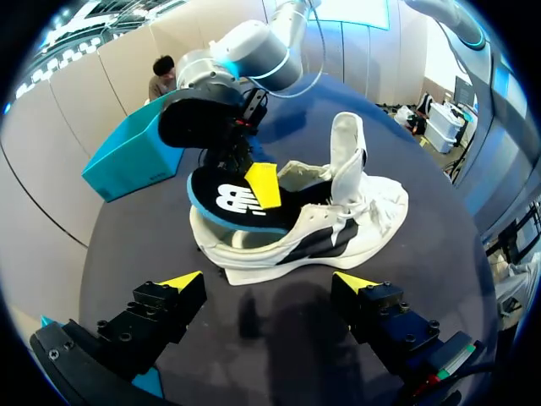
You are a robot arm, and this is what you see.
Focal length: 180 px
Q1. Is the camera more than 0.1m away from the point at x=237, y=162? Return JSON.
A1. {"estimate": true}

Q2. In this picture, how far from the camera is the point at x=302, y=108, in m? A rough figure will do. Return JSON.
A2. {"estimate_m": 0.49}

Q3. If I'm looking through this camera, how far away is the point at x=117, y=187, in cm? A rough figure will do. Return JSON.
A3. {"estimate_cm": 36}

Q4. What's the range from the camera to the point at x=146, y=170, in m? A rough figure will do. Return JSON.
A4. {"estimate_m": 0.35}

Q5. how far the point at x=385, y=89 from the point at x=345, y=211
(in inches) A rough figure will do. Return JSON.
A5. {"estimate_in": 104}

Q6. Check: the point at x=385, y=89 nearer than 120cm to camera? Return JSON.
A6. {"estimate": false}

